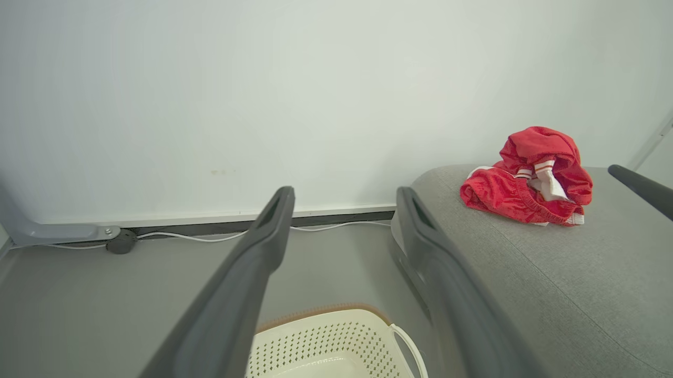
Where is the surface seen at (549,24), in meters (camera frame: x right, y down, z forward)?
(0.537, -0.391, 0.612)

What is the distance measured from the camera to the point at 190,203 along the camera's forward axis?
59.6 centimetres

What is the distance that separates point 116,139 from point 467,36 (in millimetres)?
758

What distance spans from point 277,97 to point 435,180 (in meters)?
0.384

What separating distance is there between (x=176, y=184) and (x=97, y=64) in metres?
0.258

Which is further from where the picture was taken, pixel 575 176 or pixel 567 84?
pixel 567 84

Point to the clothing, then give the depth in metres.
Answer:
[528,179], 0.452 metres

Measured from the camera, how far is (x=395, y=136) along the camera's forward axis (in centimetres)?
68.8

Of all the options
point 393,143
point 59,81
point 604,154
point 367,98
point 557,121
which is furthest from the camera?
point 604,154

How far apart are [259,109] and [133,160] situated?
26.8 cm

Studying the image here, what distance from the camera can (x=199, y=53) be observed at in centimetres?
43.2

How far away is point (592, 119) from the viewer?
0.936 meters

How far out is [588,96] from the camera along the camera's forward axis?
0.836m

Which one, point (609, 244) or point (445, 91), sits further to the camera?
point (445, 91)

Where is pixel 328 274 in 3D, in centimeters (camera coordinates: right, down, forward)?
(-1.8, 23.5, 63.6)

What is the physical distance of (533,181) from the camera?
447 millimetres

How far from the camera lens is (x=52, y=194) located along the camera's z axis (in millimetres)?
469

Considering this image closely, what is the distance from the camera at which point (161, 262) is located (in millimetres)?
558
